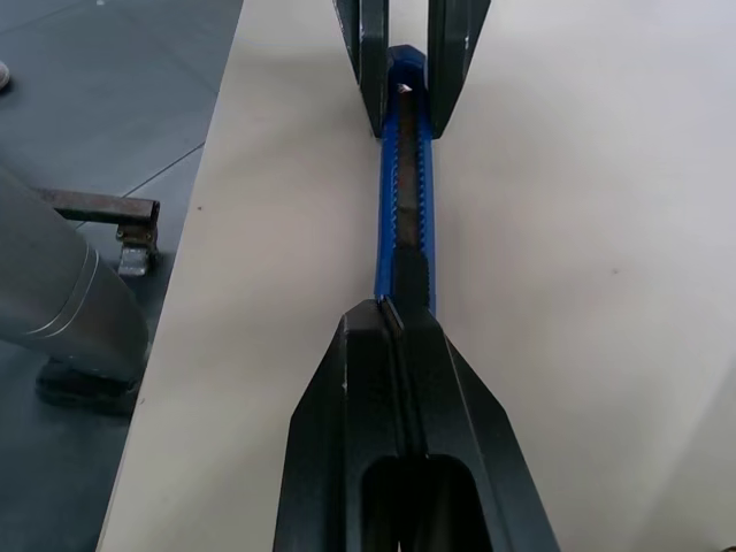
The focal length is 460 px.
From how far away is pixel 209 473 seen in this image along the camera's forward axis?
9.7 cm

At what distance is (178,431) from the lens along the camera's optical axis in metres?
0.099

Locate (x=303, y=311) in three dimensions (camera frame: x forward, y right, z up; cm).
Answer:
(11.7, -1.5, -0.9)

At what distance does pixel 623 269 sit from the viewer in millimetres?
135

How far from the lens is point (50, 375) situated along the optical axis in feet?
2.264

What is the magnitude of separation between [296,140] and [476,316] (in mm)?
77

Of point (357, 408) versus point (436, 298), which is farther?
point (436, 298)

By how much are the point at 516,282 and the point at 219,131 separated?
0.327ft

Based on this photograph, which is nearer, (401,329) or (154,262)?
(401,329)

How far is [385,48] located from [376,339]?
0.080 metres

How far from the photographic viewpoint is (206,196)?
0.128m

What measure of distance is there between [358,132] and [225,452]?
103 mm

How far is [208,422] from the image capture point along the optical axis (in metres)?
0.101

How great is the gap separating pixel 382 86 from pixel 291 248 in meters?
0.050

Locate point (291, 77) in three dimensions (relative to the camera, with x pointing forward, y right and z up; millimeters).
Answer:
(156, -24, 68)

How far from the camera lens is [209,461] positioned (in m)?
0.098

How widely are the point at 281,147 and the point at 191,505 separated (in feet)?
0.329

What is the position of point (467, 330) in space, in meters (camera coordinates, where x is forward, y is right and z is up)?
(0.119, 0.028, -0.014)

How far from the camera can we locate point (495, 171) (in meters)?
0.145

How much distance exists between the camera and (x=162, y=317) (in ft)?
0.361

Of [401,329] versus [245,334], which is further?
[245,334]

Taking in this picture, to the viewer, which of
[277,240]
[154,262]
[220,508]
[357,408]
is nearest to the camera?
[357,408]

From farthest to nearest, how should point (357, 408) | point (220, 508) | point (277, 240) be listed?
1. point (277, 240)
2. point (220, 508)
3. point (357, 408)
